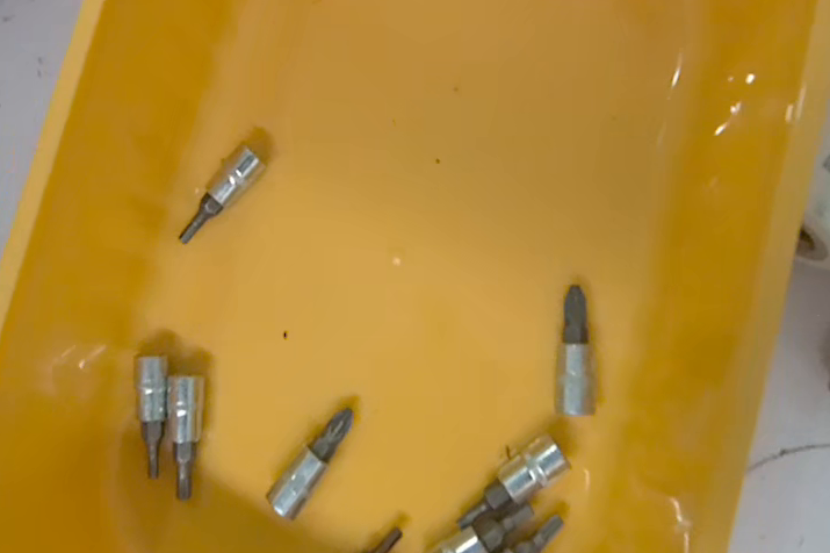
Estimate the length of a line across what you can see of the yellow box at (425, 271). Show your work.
True size ~ 16.3 cm
Edges: (28, 182), (768, 348)
Size in the image = sqrt((768 - 28)**2 + (348 - 182)**2) = 758 px
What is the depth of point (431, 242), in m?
0.229
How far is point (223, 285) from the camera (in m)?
0.238
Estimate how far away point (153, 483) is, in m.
0.232
